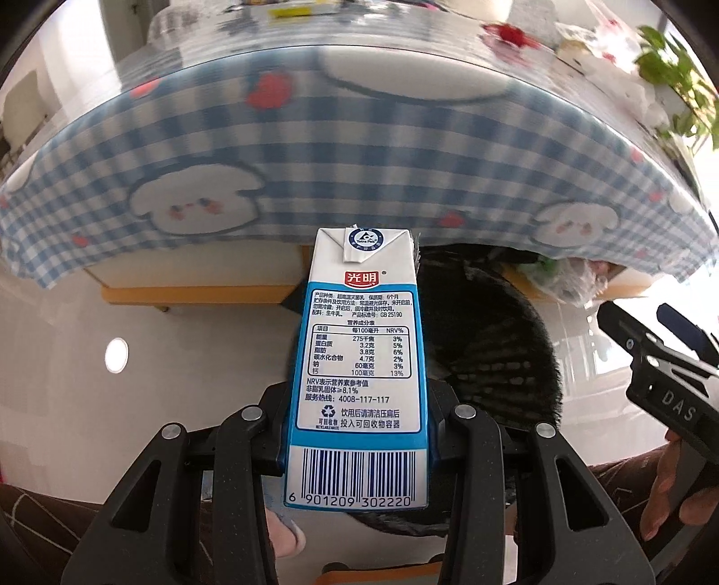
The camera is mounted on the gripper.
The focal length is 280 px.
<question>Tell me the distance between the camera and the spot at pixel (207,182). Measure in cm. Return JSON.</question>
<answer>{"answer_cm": 15.2}</answer>
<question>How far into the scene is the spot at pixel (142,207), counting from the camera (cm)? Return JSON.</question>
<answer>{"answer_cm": 16.0}</answer>
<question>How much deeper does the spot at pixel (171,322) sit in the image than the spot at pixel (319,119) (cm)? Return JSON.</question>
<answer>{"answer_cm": 37.7}</answer>
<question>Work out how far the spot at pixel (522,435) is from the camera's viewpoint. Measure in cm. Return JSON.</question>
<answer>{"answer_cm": 6.6}</answer>
